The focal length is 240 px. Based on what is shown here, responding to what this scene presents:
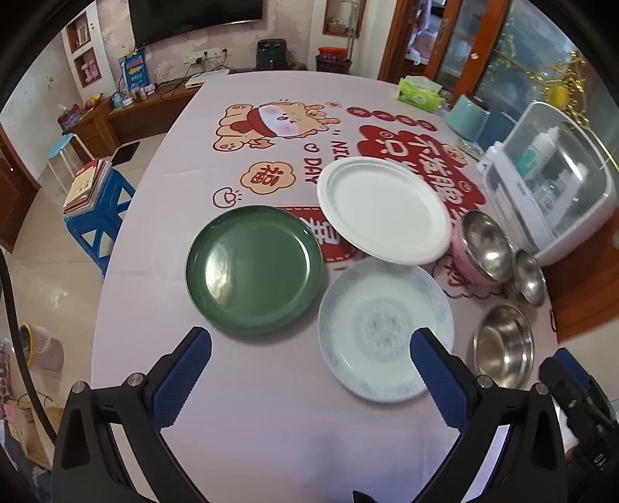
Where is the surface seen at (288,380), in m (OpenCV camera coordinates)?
(-0.023, 0.134, 0.251)

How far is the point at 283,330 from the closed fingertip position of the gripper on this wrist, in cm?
15.5

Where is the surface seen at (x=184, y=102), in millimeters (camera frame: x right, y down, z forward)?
(-932, -1211, 1317)

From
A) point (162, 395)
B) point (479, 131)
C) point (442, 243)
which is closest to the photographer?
point (162, 395)

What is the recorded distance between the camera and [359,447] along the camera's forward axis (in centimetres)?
21.7

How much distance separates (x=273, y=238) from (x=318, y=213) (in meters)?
0.082

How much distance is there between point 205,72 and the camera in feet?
4.400

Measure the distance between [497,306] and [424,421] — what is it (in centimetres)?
18.7

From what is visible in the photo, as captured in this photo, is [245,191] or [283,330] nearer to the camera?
[283,330]

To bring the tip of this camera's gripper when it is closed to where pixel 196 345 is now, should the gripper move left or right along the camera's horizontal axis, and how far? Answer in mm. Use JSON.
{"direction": "left", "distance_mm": 49}

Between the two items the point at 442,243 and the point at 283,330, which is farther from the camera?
the point at 442,243

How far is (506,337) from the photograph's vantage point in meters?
0.271

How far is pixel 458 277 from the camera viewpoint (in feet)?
1.065

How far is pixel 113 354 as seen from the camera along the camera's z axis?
233mm

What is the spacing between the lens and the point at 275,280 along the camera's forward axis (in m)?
0.296

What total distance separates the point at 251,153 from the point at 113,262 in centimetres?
31.3

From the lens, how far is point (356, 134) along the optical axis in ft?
1.497

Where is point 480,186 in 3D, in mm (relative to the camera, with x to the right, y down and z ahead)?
(407, -182, 436)

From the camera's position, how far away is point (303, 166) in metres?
0.397

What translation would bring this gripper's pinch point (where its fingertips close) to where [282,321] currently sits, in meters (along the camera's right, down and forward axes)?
(-0.028, 0.031, 0.133)

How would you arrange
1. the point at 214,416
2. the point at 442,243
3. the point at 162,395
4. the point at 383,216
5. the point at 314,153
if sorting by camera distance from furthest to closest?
the point at 314,153 > the point at 383,216 > the point at 442,243 > the point at 214,416 > the point at 162,395

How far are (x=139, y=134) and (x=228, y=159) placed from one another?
195.1cm

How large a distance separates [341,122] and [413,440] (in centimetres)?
60.6

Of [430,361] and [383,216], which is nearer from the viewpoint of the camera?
[430,361]

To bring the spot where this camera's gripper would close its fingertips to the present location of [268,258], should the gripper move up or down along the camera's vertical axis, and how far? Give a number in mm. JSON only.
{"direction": "up", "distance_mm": 41}

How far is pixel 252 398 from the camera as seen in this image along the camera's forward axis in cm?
23.7

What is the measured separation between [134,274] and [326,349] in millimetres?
293
